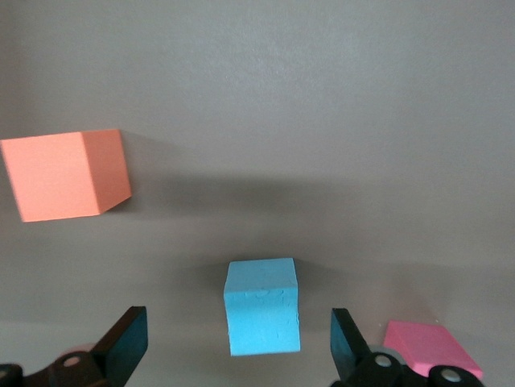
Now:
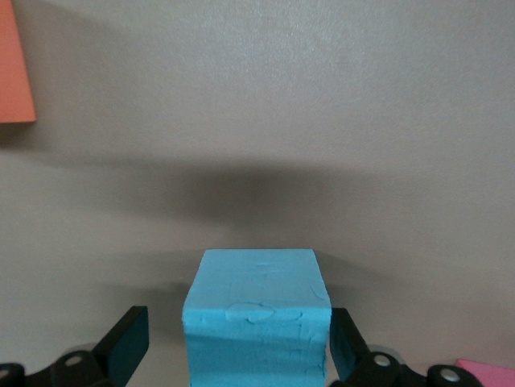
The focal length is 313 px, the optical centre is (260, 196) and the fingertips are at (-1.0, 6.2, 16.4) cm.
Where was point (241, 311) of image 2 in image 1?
[253, 292]
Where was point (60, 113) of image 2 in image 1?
[145, 190]
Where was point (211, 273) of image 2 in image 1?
[235, 274]
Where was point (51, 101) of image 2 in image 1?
[140, 184]
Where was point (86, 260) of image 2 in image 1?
[161, 273]
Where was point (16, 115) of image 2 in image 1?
[122, 196]
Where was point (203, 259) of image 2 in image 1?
[229, 267]
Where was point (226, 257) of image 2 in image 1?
[242, 266]
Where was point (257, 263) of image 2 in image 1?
[260, 267]
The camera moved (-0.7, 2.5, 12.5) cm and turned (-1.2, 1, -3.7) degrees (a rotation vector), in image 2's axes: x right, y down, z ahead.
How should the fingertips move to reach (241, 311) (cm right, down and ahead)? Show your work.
In image 1: (253, 292)
Lens distortion: small
With the camera's turn undone = (253, 292) rotated by (1.2, -1, 3.7) degrees = (242, 284)
Disparity in y = 284 - 311 = -27 px
Pixels from centre = 284 - 196 = 88 px
Depth = (focal length * move down - pixels from centre * move ahead) / disparity = (313 * 2.5 - 88 * 12.5) / (-27) = (782.5 - 1100) / (-27) = -317.5 / (-27) = 11.8 cm
Right of the camera = (x - centre x) * depth / focal length = (241 - 260) * 11.8 / 313 = -0.7 cm
Down from the camera = (y - centre y) * depth / focal length = (311 - 196) * 11.8 / 313 = 4.3 cm
Offset = (right, down, depth) - fingertips = (-0.7, 4.3, 11.8) - (-1.0, 6.2, 16.4) = (0.3, -1.9, -4.6) cm
Would closing now pinch that exact spot? no
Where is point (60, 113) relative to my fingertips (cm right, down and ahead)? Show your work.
In image 1: (145, 190)
Lens distortion: small
With the camera's turn undone = (145, 190) rotated by (1.2, -1, 3.7) degrees = (140, 176)
Disparity in x = 140 - 60 = 80 px
Pixels from centre = 140 - 260 = -120 px
Depth = (focal length * move right - pixels from centre * move ahead) / disparity = (313 * (-0.7) - (-120) * 12.5) / 80 = (-219.1 - (-1500)) / 80 = 1280.9 / 80 = 16.0 cm
Right of the camera = (x - centre x) * depth / focal length = (60 - 260) * 16.0 / 313 = -10.2 cm
Down from the camera = (y - centre y) * depth / focal length = (113 - 196) * 16.0 / 313 = -4.2 cm
Offset = (right, down, depth) - fingertips = (-10.2, -4.2, 16.0) - (-1.0, 6.2, 16.4) = (-9.2, -10.4, -0.4) cm
Would closing now pinch that exact spot? no
